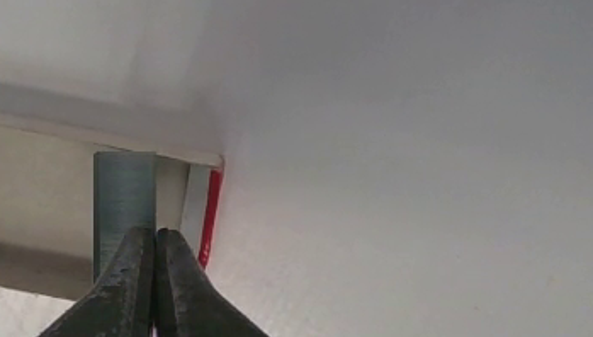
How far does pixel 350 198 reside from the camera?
0.555 feet

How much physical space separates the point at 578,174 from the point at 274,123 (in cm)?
6.7

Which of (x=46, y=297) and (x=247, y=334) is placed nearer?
(x=247, y=334)

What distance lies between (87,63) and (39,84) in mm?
12

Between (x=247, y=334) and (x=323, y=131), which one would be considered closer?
(x=247, y=334)

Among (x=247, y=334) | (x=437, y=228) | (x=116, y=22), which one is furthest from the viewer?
(x=437, y=228)

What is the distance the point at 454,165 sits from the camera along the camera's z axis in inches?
6.65

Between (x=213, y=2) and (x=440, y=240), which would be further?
(x=440, y=240)

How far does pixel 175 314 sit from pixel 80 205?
0.074 meters

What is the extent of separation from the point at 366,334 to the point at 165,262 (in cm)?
7.8

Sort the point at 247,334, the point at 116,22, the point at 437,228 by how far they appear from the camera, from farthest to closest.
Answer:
1. the point at 437,228
2. the point at 116,22
3. the point at 247,334

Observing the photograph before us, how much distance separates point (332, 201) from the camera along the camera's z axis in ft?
0.554

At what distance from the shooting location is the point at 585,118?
6.60 inches

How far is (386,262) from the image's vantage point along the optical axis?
0.175 metres

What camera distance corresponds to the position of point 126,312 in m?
0.094

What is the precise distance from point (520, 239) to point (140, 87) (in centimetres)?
9.2

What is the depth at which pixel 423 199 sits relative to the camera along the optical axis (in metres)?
0.171

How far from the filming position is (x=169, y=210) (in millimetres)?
161

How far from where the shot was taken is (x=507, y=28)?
16.0 centimetres

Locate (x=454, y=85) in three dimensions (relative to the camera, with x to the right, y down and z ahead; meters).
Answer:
(0.032, -0.017, 0.163)

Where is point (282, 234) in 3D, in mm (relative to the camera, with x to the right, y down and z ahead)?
(-4, 15, 171)

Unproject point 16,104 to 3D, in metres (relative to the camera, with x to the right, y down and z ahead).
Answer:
(-0.062, -0.014, 0.154)

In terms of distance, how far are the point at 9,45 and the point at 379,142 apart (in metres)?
0.083
